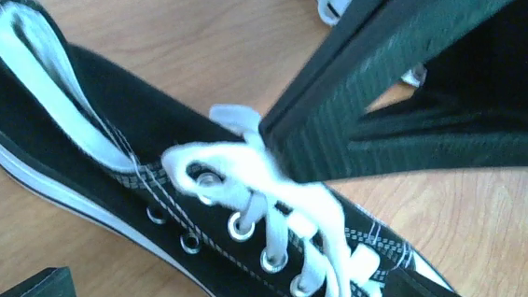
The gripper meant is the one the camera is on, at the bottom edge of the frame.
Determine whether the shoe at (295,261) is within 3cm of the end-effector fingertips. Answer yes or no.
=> No.
